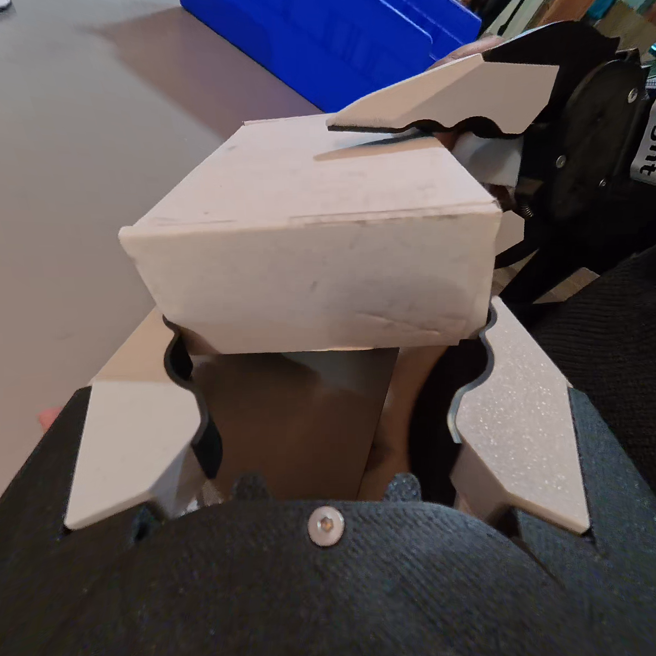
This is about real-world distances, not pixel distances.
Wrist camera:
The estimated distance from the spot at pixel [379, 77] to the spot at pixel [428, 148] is 22.9 centimeters.
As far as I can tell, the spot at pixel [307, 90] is 31.6 centimeters from the camera.
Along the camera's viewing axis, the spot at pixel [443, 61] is 16.2 centimeters out.
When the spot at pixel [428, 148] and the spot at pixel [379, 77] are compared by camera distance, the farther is the spot at pixel [379, 77].
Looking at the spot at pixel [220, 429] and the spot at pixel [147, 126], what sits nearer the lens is the spot at pixel [220, 429].
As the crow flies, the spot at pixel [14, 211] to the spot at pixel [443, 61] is 24.6 centimeters.
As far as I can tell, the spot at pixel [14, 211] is 16.1 centimeters from the camera.
